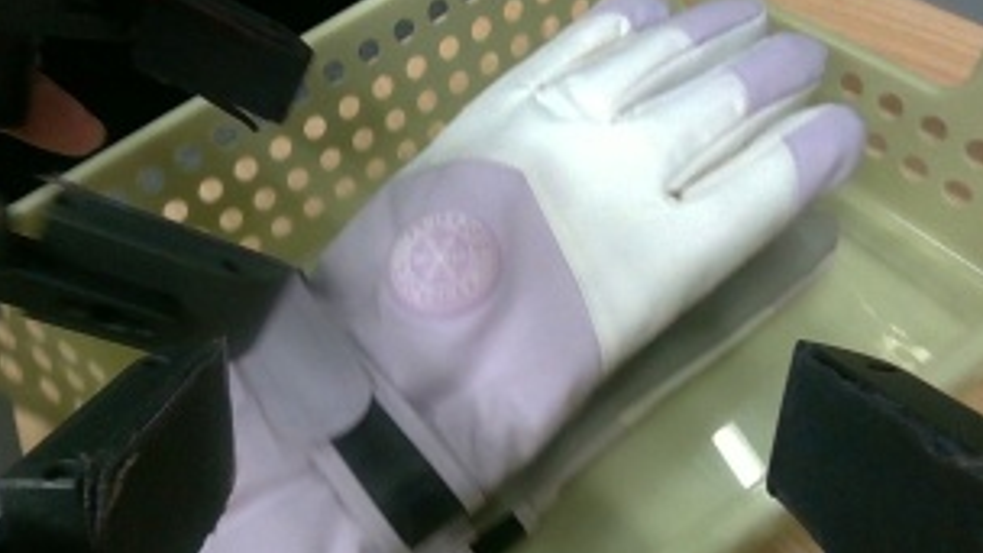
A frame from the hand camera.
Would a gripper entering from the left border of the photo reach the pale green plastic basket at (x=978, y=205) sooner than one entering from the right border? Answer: no
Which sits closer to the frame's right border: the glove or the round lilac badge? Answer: the glove
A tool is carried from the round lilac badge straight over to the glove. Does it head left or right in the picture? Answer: right
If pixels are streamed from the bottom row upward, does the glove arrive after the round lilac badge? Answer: yes
